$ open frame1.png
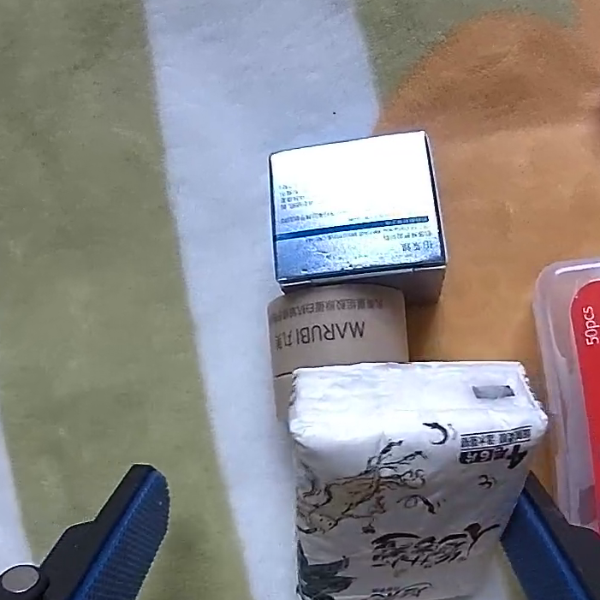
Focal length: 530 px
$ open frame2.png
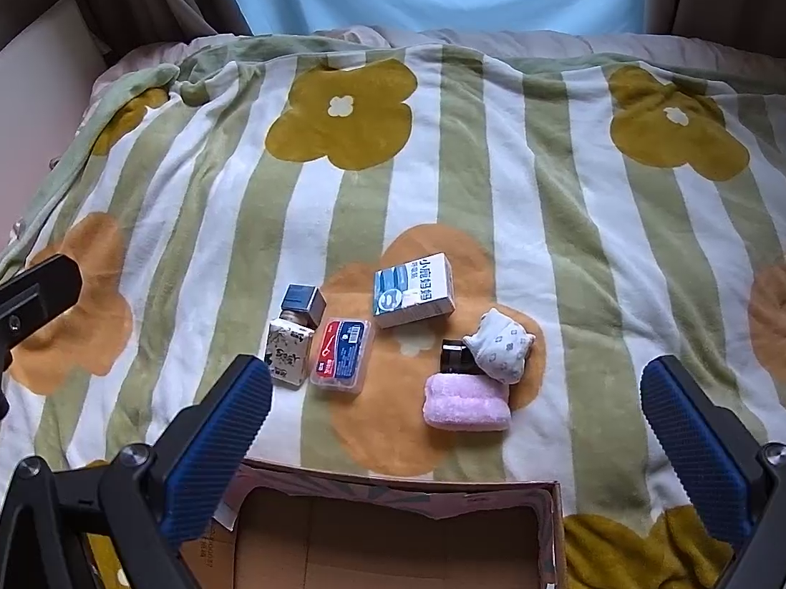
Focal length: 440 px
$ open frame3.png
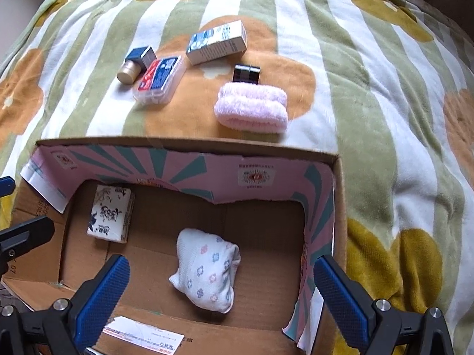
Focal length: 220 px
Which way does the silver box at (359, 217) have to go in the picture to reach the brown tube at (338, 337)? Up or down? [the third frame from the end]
down
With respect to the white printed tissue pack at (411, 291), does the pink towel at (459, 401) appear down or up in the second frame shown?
down
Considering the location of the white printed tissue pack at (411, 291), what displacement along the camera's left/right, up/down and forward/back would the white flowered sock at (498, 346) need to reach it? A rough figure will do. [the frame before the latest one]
left 8 centimeters, up 4 centimeters and forward 6 centimeters
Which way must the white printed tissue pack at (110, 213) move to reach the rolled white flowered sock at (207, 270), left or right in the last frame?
right
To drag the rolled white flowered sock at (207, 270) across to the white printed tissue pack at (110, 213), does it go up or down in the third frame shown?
up
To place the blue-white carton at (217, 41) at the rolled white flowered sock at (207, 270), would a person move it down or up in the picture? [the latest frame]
down
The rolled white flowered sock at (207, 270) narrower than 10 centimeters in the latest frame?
yes
